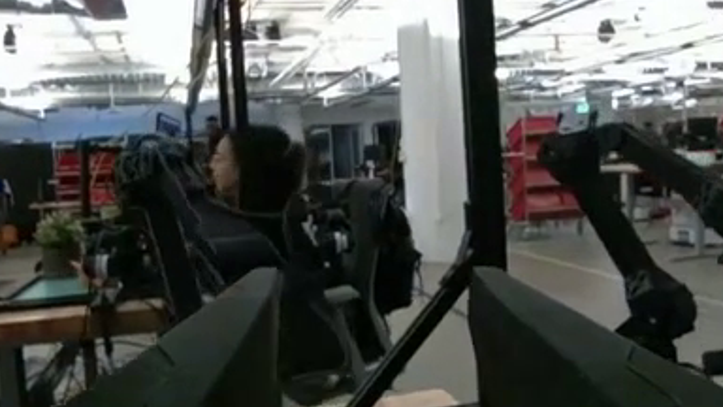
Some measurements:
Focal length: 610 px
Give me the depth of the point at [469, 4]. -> 0.72 meters.
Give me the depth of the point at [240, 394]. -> 0.07 meters.
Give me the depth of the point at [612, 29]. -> 5.76 meters.
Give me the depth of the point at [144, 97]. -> 5.72 meters.
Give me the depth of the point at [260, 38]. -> 5.70 meters.
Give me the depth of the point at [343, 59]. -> 5.77 meters.
